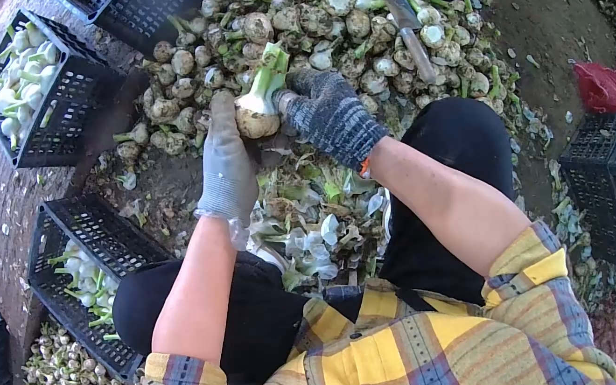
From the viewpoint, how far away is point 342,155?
10.10 inches

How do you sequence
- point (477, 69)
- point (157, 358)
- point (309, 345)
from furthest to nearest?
point (477, 69) → point (309, 345) → point (157, 358)

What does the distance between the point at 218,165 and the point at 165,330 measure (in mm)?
171

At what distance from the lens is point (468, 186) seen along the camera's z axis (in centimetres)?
23.8

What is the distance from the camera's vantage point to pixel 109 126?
0.639m

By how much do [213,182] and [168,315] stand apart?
0.139 m

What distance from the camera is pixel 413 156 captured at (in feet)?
0.819

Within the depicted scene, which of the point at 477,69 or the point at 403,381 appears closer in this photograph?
the point at 403,381

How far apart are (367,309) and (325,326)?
0.065 meters

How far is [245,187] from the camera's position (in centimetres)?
26.8

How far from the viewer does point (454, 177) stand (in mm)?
245

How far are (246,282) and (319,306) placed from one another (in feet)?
0.421

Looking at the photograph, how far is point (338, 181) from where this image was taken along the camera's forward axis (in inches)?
25.72

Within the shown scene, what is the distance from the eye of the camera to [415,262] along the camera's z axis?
34.8cm

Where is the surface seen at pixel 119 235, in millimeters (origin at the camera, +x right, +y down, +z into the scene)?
(-524, 109, 669)

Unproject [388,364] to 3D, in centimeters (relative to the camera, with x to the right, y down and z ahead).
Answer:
(7.6, 14.9, 21.5)

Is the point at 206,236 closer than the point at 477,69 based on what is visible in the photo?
Yes

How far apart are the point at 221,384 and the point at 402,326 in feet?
0.634

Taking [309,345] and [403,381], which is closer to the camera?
[403,381]

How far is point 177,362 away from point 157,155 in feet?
2.090

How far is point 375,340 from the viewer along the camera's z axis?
0.815 feet

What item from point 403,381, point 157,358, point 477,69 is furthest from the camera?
point 477,69

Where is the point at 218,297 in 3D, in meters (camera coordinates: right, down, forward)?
(-0.089, 0.105, 0.265)
